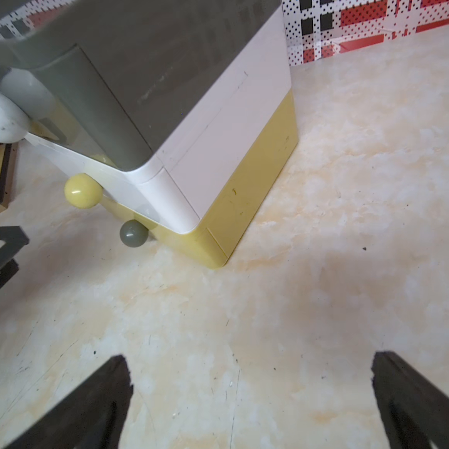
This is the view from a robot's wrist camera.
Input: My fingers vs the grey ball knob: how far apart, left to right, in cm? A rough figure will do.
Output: 13 centimeters to the left
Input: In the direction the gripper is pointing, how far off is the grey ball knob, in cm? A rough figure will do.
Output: 18 centimeters
